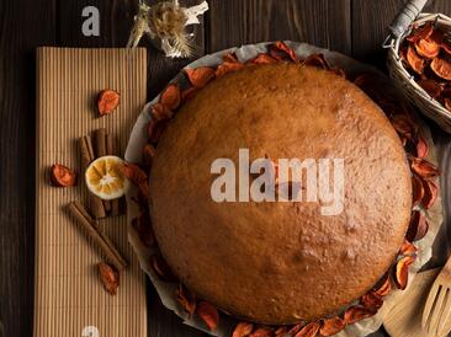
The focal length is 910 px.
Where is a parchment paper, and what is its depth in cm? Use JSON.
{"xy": [229, 322], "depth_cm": 119.5}
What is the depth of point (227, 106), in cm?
114.3
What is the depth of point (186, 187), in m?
1.125
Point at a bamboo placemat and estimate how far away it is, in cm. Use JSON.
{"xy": [58, 233], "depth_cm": 121.1}
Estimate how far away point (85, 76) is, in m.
1.227
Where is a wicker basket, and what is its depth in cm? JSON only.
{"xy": [433, 103], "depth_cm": 113.2}
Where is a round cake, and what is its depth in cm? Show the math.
Position in the image: (280, 233)
Opposite edges: (235, 314), (324, 70)
Apparent size = sqrt((324 - 235)^2 + (314 - 70)^2) = 260 px
Real size: about 32.2 cm
Distance = focal length * real size / apparent size = 910 * 32.2 / 260 = 112.7 cm
